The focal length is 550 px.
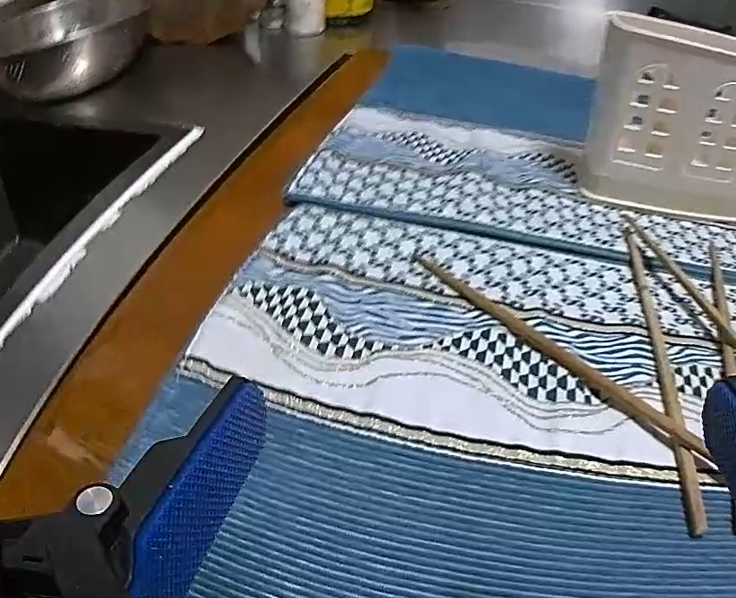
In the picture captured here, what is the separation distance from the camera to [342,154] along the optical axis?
17.65 inches

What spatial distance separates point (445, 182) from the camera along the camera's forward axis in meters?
0.42

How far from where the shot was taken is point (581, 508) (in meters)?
0.23

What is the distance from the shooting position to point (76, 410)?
27.2cm

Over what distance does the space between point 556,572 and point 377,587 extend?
75 millimetres

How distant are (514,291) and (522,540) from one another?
16.2 centimetres

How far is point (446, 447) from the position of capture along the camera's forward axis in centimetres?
25.7

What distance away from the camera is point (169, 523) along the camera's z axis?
7.9 centimetres

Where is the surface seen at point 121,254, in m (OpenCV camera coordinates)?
(-0.186, -0.027, 0.385)

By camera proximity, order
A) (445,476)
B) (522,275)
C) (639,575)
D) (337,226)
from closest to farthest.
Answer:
1. (639,575)
2. (445,476)
3. (522,275)
4. (337,226)

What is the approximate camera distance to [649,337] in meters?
0.29

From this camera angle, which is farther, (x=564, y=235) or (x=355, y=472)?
(x=564, y=235)

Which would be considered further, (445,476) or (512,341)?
(512,341)

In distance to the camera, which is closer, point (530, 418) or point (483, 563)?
point (483, 563)

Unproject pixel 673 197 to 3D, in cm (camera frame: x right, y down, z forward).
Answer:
(24.2, -7.8, 38.5)

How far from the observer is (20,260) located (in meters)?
0.39

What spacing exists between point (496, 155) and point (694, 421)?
28.7cm

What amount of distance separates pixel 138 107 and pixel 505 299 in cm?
49.1

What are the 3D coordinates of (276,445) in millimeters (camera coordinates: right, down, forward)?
(-46, 70, 258)

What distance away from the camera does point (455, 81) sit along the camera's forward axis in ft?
1.85

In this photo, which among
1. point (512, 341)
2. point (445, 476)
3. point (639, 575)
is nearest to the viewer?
point (639, 575)

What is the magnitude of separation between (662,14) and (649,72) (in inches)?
28.83

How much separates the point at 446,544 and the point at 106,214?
361mm
